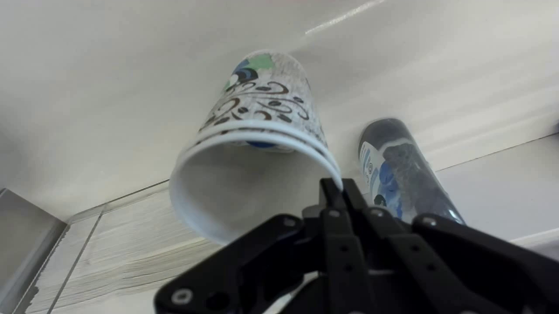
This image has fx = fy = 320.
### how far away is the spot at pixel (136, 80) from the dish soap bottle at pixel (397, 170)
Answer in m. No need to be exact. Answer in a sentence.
The segment joining the dish soap bottle at pixel (397, 170) and the spot at pixel (136, 80) has a length of 0.23 m.

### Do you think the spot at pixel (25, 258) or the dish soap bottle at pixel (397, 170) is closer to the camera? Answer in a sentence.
From the camera's viewpoint, the closer of the spot at pixel (25, 258) and the dish soap bottle at pixel (397, 170) is the dish soap bottle at pixel (397, 170).

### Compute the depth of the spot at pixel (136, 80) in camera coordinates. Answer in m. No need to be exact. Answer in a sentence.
The depth at the spot at pixel (136, 80) is 0.28 m.

